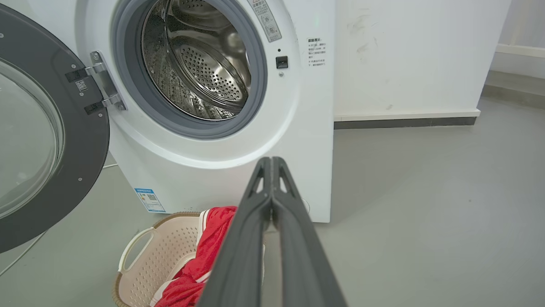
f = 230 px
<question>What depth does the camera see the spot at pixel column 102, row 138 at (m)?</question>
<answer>0.516 m or so.</answer>
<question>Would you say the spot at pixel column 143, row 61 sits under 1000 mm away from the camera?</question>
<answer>Yep</answer>
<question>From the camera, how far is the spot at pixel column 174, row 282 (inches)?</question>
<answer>It's 20.8 in away.</answer>
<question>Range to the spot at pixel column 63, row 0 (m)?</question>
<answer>Roughly 0.405 m.</answer>
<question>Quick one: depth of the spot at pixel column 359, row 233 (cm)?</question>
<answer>Somewhere near 66.4 cm.</answer>
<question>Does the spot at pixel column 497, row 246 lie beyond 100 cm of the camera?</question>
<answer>Nope</answer>
